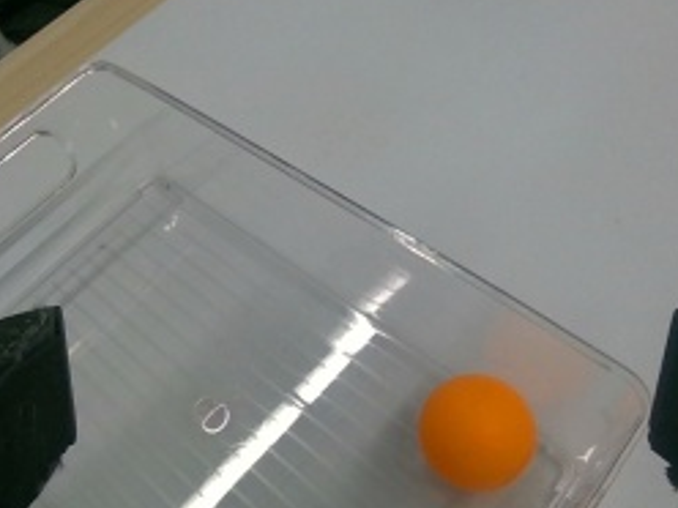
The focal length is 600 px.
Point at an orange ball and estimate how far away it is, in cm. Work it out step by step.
Position in the image: (477, 424)
Endpoints: (434, 390), (517, 473)
Size in pixels = √((517 − 434)² + (473 − 390)²) = 117 px
Actual size ≈ 3.9 cm
Distance from the camera = focal length × actual size ÷ size in pixels = 600 × 3.9 ÷ 117 = 20.0 cm
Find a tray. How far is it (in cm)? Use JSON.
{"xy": [274, 323], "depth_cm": 27.6}
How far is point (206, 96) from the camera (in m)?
0.368
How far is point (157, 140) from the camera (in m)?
0.355
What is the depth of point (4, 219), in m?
0.343
